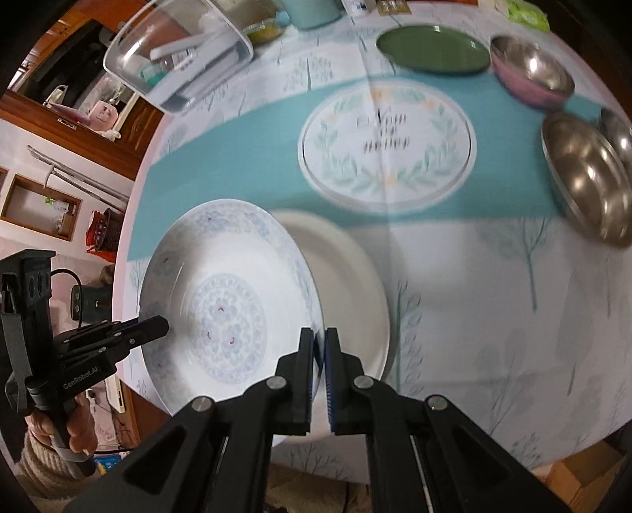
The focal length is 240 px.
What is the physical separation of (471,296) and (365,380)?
0.480 ft

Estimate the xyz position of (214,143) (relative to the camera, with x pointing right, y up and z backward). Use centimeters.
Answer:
(-17.0, 21.4, -33.4)

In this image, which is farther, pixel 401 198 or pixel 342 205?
pixel 342 205

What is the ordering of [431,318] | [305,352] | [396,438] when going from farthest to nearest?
[431,318]
[305,352]
[396,438]

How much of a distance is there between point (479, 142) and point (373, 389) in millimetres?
257

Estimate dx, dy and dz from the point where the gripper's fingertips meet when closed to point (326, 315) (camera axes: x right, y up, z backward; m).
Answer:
(0.008, -0.002, -0.085)

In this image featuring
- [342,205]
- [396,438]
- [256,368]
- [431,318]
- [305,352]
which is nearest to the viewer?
[396,438]

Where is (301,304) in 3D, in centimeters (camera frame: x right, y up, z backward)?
(-0.9, -1.9, -13.9)

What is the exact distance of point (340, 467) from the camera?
18.1cm

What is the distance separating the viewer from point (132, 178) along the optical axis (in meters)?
0.996

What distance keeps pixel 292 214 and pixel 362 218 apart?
0.218ft

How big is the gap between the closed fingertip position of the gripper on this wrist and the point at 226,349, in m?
0.078

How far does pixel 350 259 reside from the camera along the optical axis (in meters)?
0.197

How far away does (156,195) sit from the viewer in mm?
379

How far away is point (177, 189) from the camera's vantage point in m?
0.348

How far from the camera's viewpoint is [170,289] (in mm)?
184

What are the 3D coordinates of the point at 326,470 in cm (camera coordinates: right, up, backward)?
(0.9, -20.3, -18.4)

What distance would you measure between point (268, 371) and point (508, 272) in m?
0.209

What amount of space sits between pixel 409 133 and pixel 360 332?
21.1 centimetres

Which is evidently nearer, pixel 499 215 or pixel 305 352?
pixel 305 352

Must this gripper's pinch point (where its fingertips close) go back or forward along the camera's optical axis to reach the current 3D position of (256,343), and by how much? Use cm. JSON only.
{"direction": "forward", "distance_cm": 2.5}

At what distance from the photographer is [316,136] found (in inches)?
10.12

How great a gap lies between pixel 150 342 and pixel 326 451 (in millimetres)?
195

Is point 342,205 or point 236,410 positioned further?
point 342,205

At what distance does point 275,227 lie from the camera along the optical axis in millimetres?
134

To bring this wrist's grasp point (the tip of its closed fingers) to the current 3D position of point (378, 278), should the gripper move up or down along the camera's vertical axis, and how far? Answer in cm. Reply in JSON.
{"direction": "up", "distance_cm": 3.1}

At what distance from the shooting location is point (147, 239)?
362 mm
